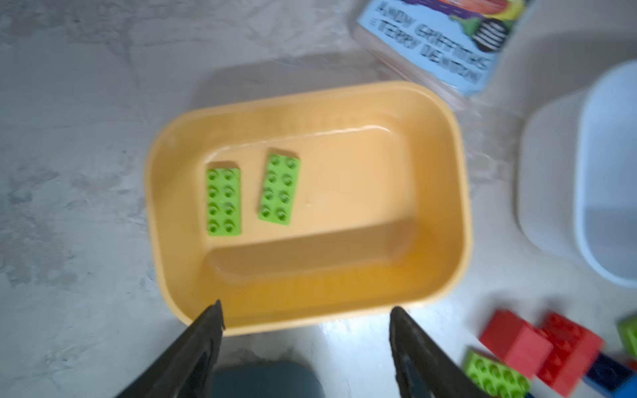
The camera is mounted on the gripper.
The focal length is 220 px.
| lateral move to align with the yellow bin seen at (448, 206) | 11.9 cm to the right |
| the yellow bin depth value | 18.9 cm |
